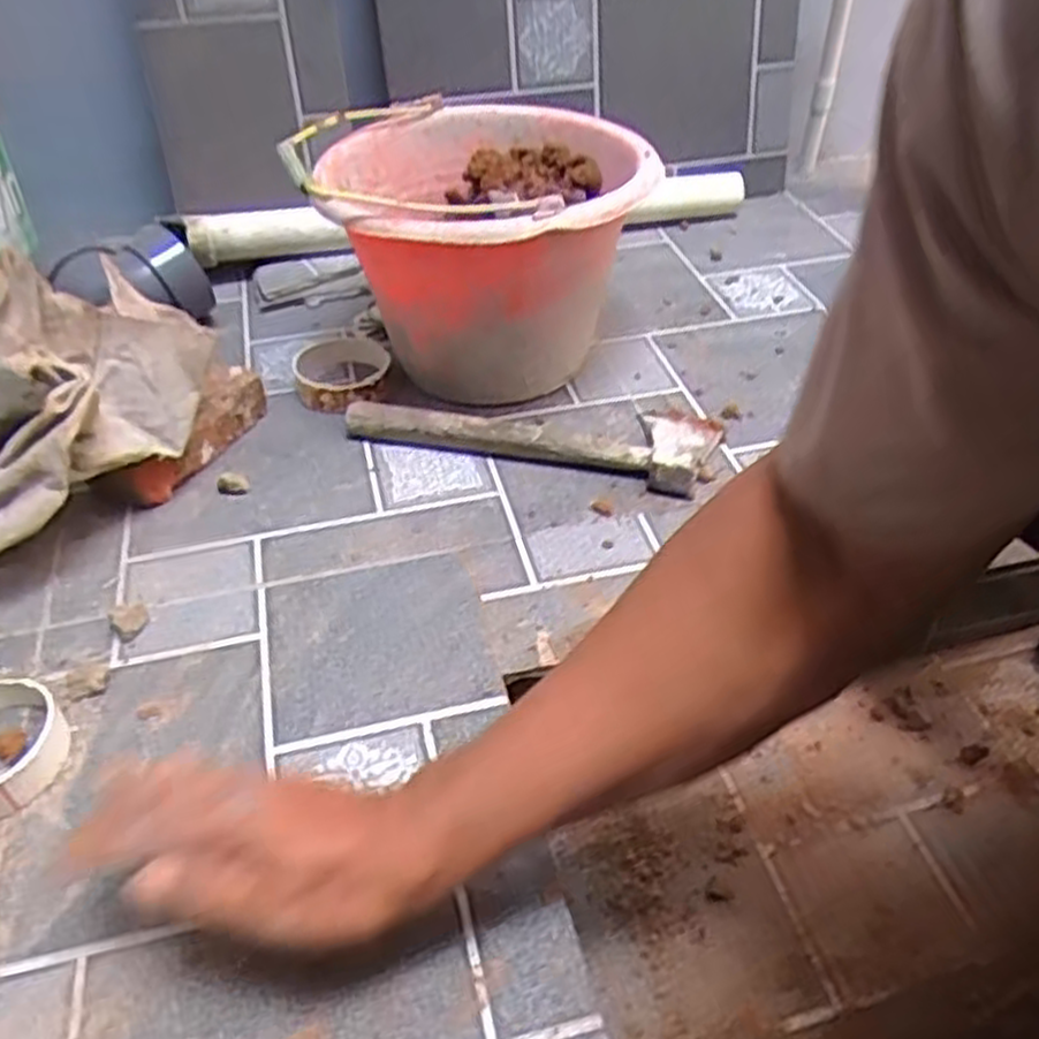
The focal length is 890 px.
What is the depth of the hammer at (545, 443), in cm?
77.9
